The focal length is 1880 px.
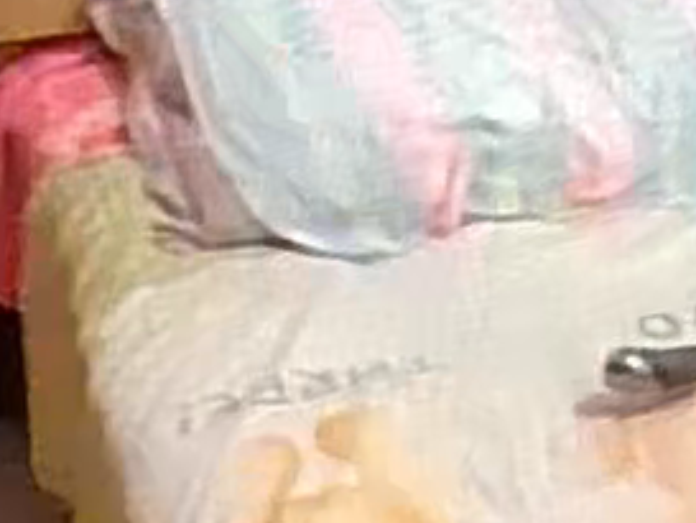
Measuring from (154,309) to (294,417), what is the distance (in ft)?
0.643

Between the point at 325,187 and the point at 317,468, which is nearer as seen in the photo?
the point at 317,468

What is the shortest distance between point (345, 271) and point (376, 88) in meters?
0.224

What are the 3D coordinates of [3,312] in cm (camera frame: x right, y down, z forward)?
(-36.4, 5.4, 200.2)

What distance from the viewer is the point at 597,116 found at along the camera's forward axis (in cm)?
179.5

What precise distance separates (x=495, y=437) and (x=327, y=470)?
0.447ft

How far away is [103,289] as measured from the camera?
166.3 centimetres

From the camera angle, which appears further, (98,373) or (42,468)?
(42,468)

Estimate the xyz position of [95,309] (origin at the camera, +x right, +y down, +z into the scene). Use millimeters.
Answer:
(-220, 42, 1649)

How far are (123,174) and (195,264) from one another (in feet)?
0.504

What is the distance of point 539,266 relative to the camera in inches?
65.40

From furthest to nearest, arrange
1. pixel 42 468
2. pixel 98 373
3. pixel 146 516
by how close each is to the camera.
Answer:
pixel 42 468, pixel 98 373, pixel 146 516

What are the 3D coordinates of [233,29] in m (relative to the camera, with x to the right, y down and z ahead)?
(-0.107, -0.217, 1.773)

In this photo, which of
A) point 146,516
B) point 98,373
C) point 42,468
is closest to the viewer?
point 146,516

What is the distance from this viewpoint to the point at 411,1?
1.910 metres

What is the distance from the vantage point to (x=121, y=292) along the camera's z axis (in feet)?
5.419

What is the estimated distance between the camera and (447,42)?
1.853 m

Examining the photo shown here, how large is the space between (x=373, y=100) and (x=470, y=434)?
1.374 feet

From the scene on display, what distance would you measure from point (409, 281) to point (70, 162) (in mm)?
383

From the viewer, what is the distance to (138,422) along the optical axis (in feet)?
4.921

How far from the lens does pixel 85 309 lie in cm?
165.7

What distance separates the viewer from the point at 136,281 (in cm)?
165.4

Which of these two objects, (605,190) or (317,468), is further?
(605,190)
